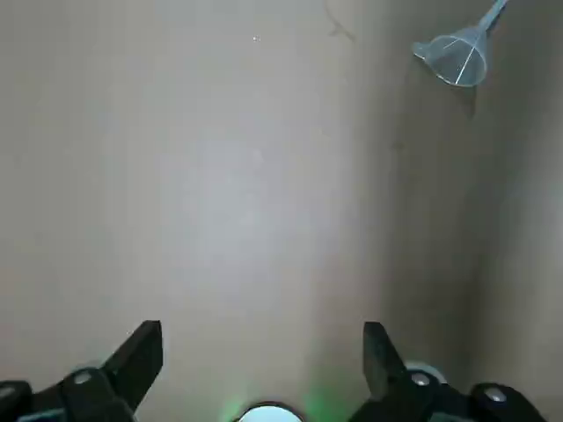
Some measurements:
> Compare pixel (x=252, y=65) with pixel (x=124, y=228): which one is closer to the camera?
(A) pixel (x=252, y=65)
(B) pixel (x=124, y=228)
A
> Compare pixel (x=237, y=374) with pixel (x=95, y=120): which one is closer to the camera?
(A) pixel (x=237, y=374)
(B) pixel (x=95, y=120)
B
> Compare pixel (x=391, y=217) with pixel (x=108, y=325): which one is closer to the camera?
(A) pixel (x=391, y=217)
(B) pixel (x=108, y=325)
A
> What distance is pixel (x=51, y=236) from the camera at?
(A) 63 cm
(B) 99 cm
A
